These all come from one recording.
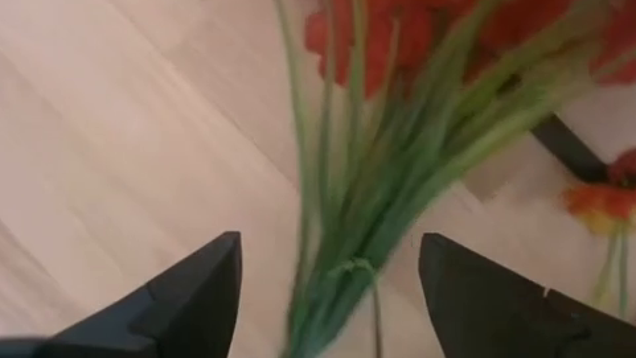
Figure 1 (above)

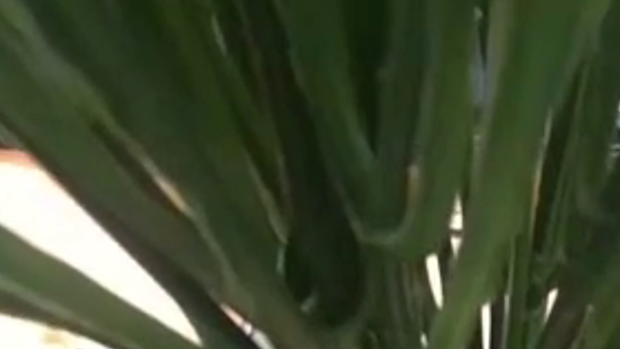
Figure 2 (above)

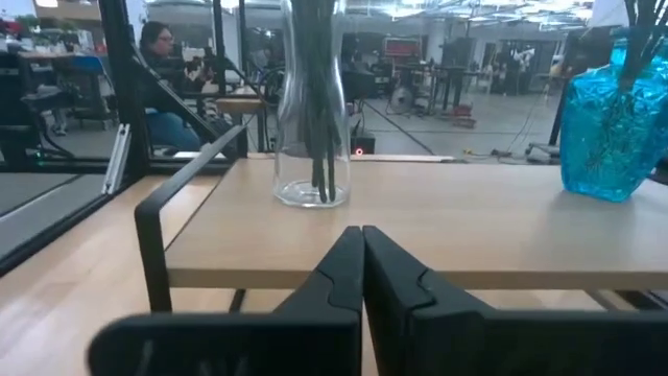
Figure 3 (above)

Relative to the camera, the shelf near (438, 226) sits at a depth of 9 in.
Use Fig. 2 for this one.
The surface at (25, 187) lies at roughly 20 in from the camera.
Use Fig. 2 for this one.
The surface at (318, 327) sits 3 in from the camera.
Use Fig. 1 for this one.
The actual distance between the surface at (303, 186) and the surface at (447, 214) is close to 2 in.
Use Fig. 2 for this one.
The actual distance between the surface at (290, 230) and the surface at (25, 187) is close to 19 in.
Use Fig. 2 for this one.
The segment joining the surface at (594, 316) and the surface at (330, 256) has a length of 1 in.
